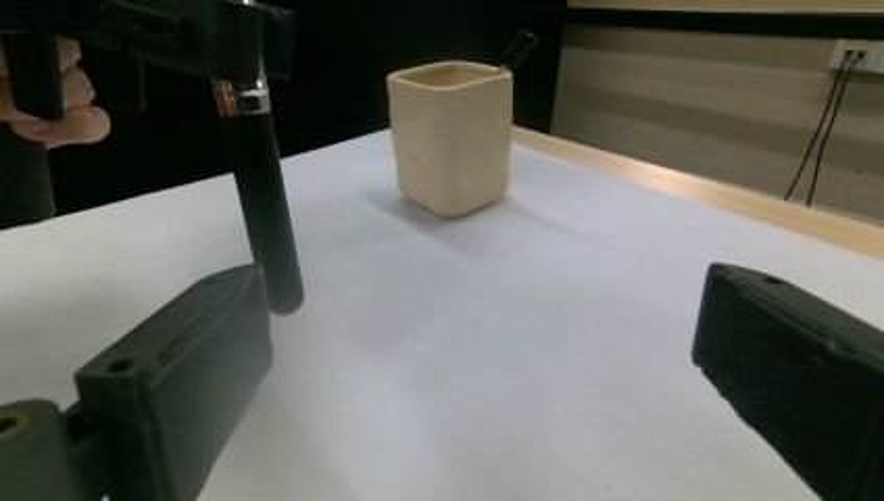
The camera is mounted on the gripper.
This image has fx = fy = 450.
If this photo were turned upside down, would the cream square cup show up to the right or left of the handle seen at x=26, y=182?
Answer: left
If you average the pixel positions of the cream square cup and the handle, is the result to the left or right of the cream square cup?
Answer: left
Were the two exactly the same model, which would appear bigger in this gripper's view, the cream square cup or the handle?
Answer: the handle
